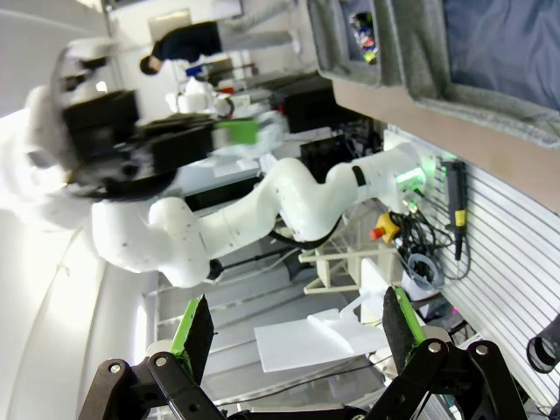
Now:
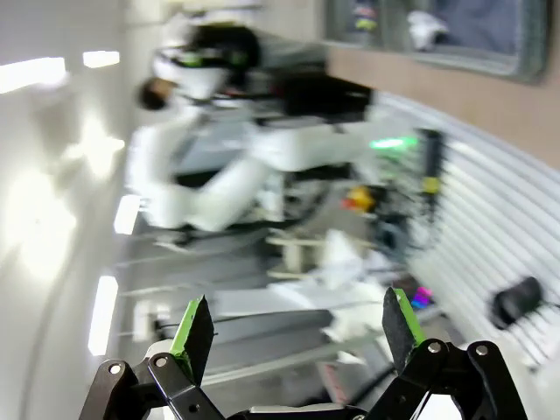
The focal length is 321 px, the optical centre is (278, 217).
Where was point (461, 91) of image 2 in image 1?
[494, 138]
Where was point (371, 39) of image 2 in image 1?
[386, 79]
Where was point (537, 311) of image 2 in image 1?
out of view
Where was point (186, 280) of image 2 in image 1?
[216, 303]
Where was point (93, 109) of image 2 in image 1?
hidden
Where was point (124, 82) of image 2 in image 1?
hidden
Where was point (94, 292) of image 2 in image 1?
[126, 329]
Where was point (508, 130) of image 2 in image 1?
[549, 188]
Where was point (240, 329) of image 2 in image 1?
hidden
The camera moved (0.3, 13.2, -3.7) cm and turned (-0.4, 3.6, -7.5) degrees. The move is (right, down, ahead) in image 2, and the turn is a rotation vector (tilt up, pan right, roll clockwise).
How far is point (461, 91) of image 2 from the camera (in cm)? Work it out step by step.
Match in image 1: (494, 138)
Lens distortion: too large to triangulate
Depth ≈ 44.4 cm
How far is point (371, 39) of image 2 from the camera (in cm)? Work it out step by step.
Match in image 1: (386, 79)
Lens distortion: too large to triangulate
Depth ≈ 54.9 cm
